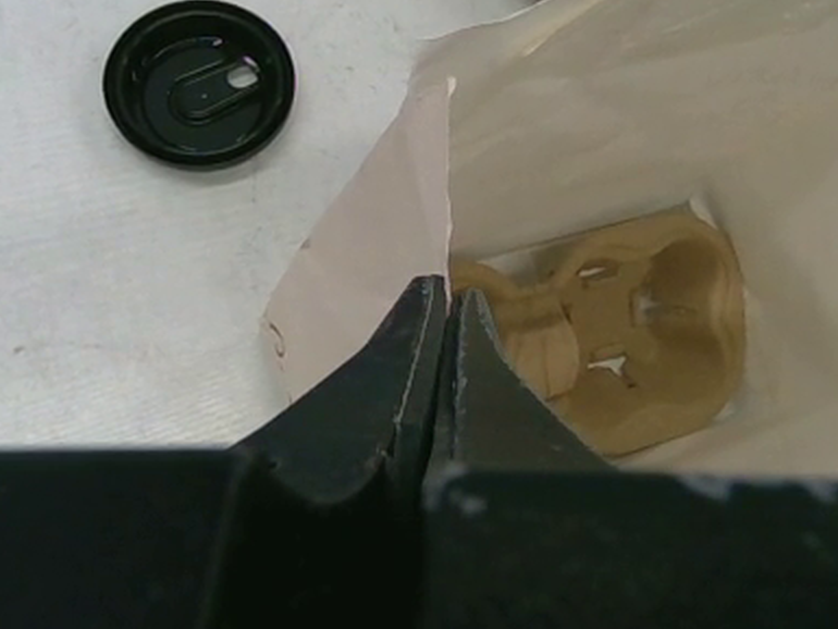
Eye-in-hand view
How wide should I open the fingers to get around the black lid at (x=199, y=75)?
8.9 cm

